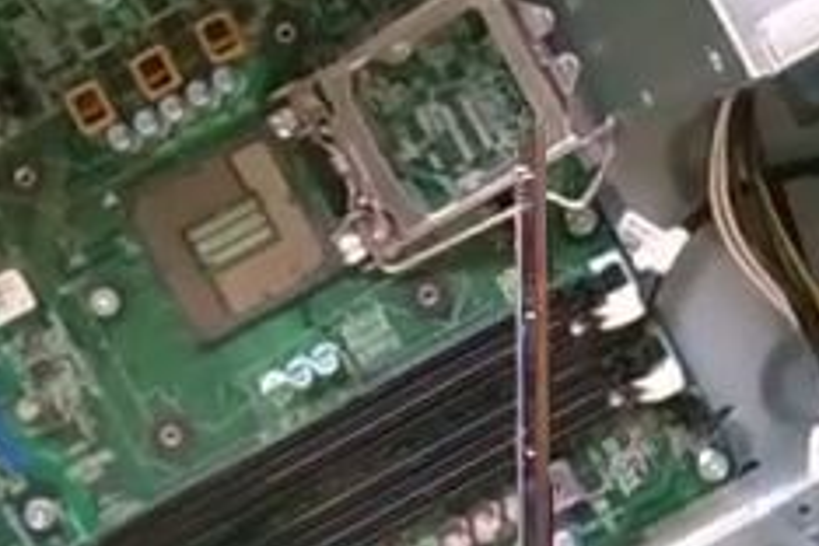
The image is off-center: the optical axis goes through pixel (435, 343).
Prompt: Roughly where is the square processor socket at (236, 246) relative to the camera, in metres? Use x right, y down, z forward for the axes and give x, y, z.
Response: (-0.051, -0.024, 0.351)

